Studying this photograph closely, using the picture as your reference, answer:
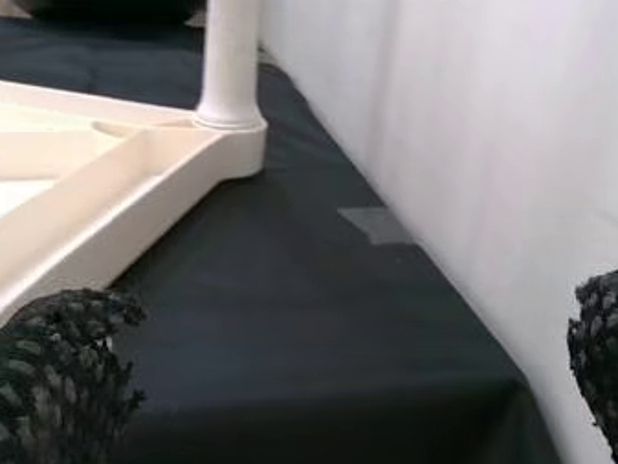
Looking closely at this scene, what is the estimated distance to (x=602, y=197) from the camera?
29.2 centimetres

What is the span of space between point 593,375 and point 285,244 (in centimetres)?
34.4

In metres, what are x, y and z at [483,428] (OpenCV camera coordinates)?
(0.079, 0.089, 0.337)

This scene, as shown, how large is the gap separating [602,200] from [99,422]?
0.821 ft

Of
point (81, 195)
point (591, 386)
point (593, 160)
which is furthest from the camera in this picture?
point (81, 195)

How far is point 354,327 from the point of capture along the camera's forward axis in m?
0.36

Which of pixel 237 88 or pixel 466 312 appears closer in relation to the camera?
pixel 466 312

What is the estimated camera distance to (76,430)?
0.257ft

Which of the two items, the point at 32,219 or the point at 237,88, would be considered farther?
the point at 237,88

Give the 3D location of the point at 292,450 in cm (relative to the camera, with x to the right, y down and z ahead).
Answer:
(-0.7, 9.4, 31.7)

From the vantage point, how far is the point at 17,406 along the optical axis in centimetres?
6.9

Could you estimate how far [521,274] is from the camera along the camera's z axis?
341 millimetres

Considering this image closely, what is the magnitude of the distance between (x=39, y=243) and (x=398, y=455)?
0.20m

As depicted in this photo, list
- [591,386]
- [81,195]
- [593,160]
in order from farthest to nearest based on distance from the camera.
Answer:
[81,195]
[593,160]
[591,386]

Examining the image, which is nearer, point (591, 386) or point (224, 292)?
point (591, 386)

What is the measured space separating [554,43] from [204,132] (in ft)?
0.86

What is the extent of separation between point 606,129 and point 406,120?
19.1cm

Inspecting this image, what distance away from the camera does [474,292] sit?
1.256 ft

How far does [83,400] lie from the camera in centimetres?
8.1

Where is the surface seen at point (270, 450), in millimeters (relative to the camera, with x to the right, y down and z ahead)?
(-16, 93, 314)

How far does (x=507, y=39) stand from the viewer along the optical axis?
1.178 feet

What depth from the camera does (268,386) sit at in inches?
12.43

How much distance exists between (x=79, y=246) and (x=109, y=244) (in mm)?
24
